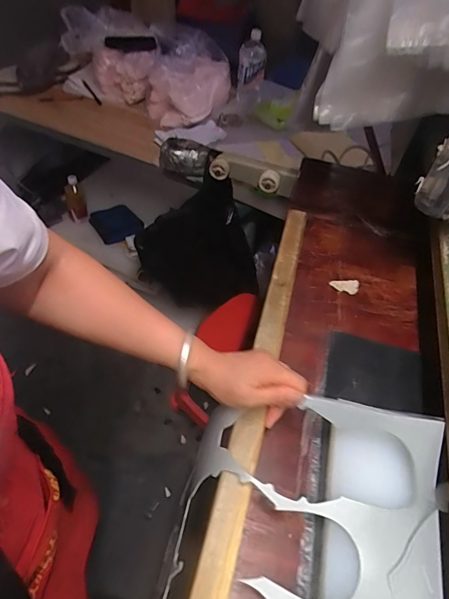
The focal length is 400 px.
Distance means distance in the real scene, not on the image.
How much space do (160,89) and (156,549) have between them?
126.8 cm

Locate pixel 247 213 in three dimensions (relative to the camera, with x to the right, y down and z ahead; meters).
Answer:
(0.080, -0.295, 1.365)

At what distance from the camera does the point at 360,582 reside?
1.146 ft

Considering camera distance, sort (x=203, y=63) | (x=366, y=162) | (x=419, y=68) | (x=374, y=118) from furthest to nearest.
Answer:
(x=203, y=63)
(x=366, y=162)
(x=374, y=118)
(x=419, y=68)

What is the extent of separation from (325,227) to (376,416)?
373 millimetres

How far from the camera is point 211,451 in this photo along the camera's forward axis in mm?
436

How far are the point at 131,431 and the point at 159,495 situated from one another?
0.22m

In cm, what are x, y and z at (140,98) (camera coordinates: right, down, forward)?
(-25.2, -60.4, 119.4)

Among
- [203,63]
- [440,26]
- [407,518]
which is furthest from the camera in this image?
[203,63]

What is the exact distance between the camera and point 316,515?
0.39 meters

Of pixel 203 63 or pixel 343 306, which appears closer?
pixel 343 306

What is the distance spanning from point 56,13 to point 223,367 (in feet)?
4.32

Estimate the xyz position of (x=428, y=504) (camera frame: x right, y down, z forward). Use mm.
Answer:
(199, 200, 388)

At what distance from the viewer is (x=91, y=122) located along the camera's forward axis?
115.1 centimetres

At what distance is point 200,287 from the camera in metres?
1.17

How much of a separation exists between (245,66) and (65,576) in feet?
4.21

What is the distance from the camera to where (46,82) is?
114.9 cm

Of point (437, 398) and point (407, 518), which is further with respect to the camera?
point (437, 398)

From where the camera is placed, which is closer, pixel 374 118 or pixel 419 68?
pixel 419 68

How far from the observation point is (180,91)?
1125mm

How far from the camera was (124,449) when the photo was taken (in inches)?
48.66

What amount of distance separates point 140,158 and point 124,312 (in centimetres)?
82.4

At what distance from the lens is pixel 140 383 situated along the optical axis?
138.7 cm
